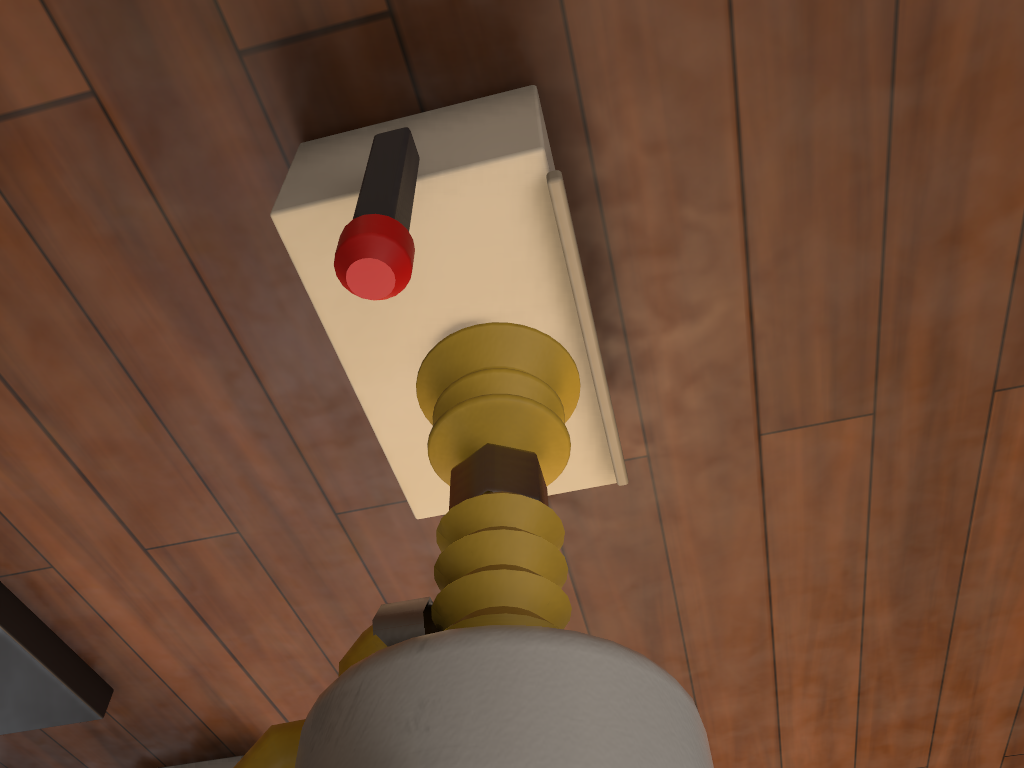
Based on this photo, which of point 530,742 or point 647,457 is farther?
point 647,457

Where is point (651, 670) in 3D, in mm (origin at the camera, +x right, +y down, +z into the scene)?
(12, 25, 72)

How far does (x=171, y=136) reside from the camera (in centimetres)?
43.4

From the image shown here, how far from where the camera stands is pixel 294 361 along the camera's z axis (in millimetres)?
532

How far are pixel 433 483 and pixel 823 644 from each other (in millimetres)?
462

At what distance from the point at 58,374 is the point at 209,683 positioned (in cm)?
37.4

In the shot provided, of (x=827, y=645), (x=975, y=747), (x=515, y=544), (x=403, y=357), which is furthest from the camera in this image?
(x=975, y=747)

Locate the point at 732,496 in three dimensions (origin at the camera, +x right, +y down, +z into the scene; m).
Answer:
(0.168, 0.086, 0.624)

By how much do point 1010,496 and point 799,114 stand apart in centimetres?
38.1

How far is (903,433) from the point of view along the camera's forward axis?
0.586 meters

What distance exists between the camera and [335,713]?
7.0 cm

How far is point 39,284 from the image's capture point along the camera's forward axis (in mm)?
490

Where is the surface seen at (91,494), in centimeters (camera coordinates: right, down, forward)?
(-31.1, 8.2, 60.6)

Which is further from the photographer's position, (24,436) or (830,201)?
(24,436)

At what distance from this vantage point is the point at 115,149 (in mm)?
438

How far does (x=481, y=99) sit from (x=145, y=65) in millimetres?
169

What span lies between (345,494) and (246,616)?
0.602 feet

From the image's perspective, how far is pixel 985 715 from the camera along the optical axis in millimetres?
847

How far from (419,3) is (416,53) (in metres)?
0.024

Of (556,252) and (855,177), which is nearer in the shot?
(556,252)

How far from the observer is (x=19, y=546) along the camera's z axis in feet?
2.103

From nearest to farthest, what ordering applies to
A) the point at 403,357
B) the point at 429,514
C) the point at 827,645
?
the point at 403,357, the point at 429,514, the point at 827,645

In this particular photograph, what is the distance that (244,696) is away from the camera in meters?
0.789
